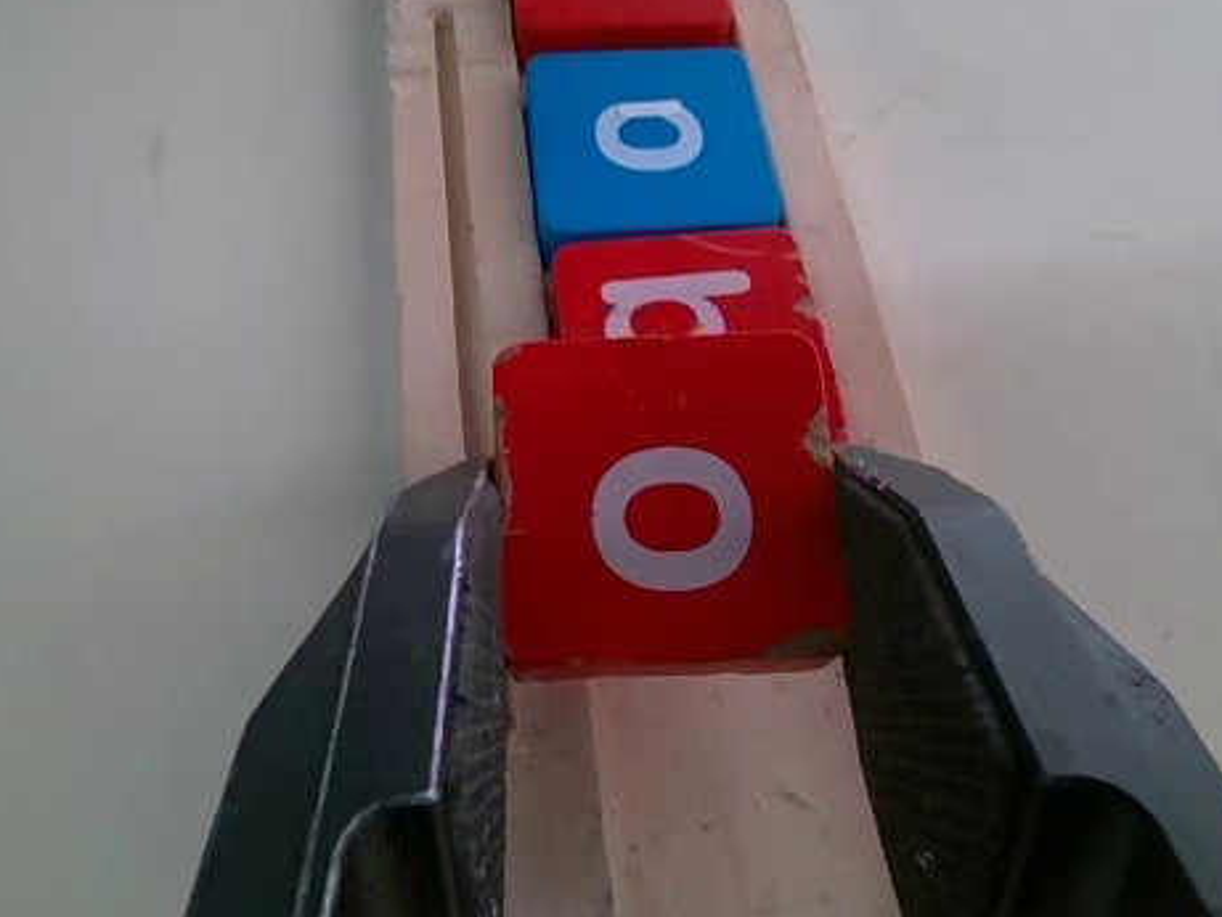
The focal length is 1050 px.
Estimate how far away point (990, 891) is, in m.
0.062
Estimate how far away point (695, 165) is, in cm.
13.5
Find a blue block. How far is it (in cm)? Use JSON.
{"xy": [648, 141], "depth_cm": 13.7}
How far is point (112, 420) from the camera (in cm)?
12.8
